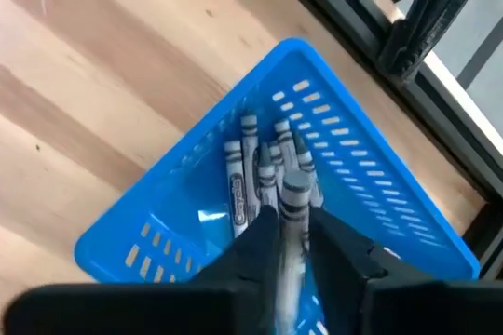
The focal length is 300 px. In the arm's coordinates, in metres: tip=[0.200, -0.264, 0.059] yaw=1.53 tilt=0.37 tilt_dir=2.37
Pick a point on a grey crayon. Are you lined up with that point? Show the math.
Grey crayon: pixel (291, 219)
Spot straight below the gripper: (264, 193)
Gap right in the picture: about -0.007 m (measured parallel to the ground, though from here the point appears right of the landing spot)
Gap up in the picture: about 0.004 m
Picture right, in the arm's axes = (cos(yaw), sin(yaw)) = (cos(1.53), sin(1.53)) = (0.041, 0.999)
Picture up, in the arm's axes = (-sin(yaw), cos(yaw)) = (-0.999, 0.041)
Move = gap right * picture right + gap up * picture up = -0.007 * (0.041, 0.999) + 0.004 * (-0.999, 0.041) = (-0.004, -0.007) m
Goal = tip + move = (0.200, -0.264) + (-0.004, -0.007) = (0.196, -0.271) m
Distance to move = sqrt((-0.004)^2 + (-0.007)^2) = 0.008 m
Lined up (within 0.02 m)? 0.008 < 0.02, so yes
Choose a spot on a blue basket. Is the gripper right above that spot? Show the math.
Blue basket: pixel (366, 168)
Spot straight below the gripper: (264, 193)
Gap right in the picture: about 0.047 m
Gap up in the picture: about 0.014 m
Picture right, in the arm's axes = (cos(yaw), sin(yaw)) = (cos(1.53), sin(1.53)) = (0.041, 0.999)
Picture up, in the arm's axes = (-sin(yaw), cos(yaw)) = (-0.999, 0.041)
Move = gap right * picture right + gap up * picture up = 0.047 * (0.041, 0.999) + 0.014 * (-0.999, 0.041) = (-0.012, 0.048) m
Goal = tip + move = (0.200, -0.264) + (-0.012, 0.048) = (0.188, -0.216) m
Distance to move = sqrt((-0.012)^2 + 0.048^2) = 0.049 m
Lined up (within 0.02 m)? 0.049 >= 0.02, so no
